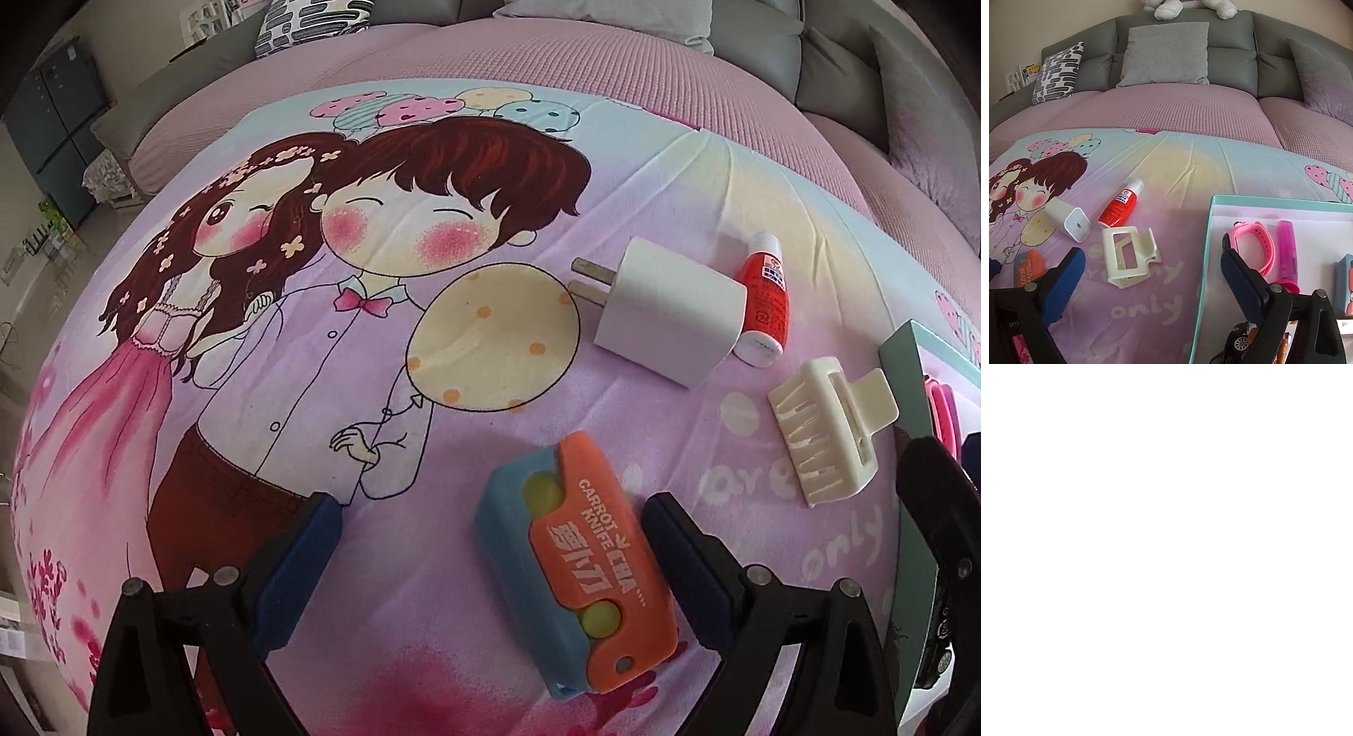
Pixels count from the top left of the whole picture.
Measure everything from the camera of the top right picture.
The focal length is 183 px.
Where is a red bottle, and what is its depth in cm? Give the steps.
Location: (1119, 210)
Edge pixels: (1114, 198), (1132, 211)
Span in the image = sqrt((1132 - 1114)^2 + (211 - 198)^2) = 22 px
Actual span: about 2.5 cm
Depth = focal length * actual span / span in the image = 183 * 2.5 / 22 = 20.8 cm
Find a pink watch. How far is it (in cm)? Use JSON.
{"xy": [1256, 248], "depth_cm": 15.1}
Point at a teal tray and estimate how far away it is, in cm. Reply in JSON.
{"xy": [1218, 295], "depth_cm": 13.0}
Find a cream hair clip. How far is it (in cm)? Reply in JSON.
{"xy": [1129, 260], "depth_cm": 14.5}
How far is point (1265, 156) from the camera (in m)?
0.251
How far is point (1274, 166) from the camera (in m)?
0.231
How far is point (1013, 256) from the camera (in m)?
0.177
